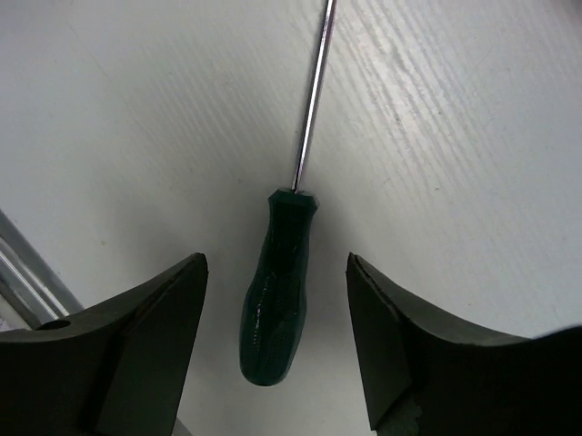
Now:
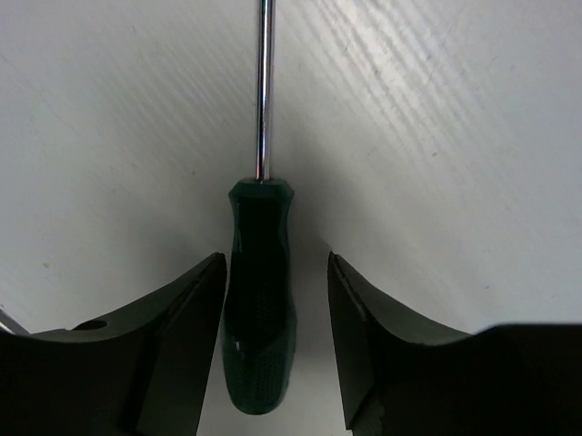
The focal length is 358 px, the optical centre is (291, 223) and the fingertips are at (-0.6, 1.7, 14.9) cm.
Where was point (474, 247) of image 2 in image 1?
[461, 269]
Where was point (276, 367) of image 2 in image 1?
[286, 345]
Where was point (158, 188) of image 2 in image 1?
[208, 190]
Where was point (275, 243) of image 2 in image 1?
[301, 244]
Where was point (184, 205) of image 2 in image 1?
[227, 206]
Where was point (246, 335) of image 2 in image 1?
[265, 315]
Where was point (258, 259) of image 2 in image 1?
[286, 255]
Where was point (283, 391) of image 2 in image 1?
[288, 367]
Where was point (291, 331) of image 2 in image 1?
[301, 317]
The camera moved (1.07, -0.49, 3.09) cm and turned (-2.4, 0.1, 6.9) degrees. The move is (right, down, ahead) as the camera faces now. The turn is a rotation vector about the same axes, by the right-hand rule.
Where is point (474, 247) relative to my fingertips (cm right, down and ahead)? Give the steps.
Same point in image 1: (461, 269)
Lens distortion: small
With the camera's turn undone = (461, 269) rotated by (2.4, -0.1, -6.9) degrees = (463, 233)
Parallax in y = 233 - 247 = -14 px
Pixels from centre = 233 - 223 = 10 px
Depth = (focal length * move down - pixels from centre * move ahead) / parallax = (358 * (-0.49) - 10 * 3.09) / (-14) = (-175.42 - 30.9) / (-14) = -206.32 / (-14) = 14.7 cm
Right of the camera = (x - centre x) * depth / focal length = (474 - 291) * 14.7 / 358 = 7.5 cm
Down from the camera = (y - centre y) * depth / focal length = (247 - 223) * 14.7 / 358 = 1.0 cm
Offset = (right, down, depth) - fingertips = (7.5, 1.0, 14.7) - (-0.6, 1.7, 14.9) = (8.1, -0.7, -0.2) cm
Would closing now pinch that exact spot? no
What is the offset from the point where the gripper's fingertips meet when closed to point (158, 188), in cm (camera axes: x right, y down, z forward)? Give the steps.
Same point in image 1: (208, 190)
Lens distortion: small
With the camera's turn undone = (208, 190) rotated by (2.4, -0.1, -6.9) degrees = (203, 185)
Parallax in x = 203 - 158 = 45 px
Pixels from centre = 203 - 291 = -88 px
Depth = (focal length * move right - pixels from centre * move ahead) / parallax = (358 * 1.07 - (-88) * 3.09) / 45 = (383.06 - (-271.92)) / 45 = 654.98 / 45 = 14.6 cm
Right of the camera = (x - centre x) * depth / focal length = (158 - 291) * 14.6 / 358 = -5.4 cm
Down from the camera = (y - centre y) * depth / focal length = (188 - 223) * 14.6 / 358 = -1.4 cm
Offset = (right, down, depth) - fingertips = (-5.4, -1.4, 14.6) - (-0.6, 1.7, 14.9) = (-4.8, -3.1, -0.3) cm
Would closing now pinch that exact spot? no
